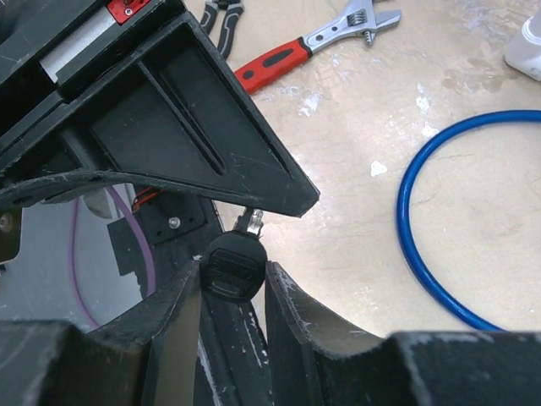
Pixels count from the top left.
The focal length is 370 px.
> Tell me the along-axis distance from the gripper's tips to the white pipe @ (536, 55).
27.0 cm
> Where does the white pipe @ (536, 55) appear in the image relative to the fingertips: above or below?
above
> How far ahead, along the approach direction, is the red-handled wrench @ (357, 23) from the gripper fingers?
37.3 cm
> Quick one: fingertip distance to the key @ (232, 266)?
0.5 cm
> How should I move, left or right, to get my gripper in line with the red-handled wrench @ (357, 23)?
right
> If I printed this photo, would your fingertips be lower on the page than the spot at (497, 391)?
no
